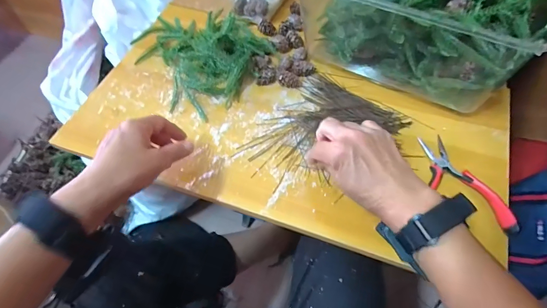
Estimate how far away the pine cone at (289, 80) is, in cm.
48.7
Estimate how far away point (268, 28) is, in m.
0.541
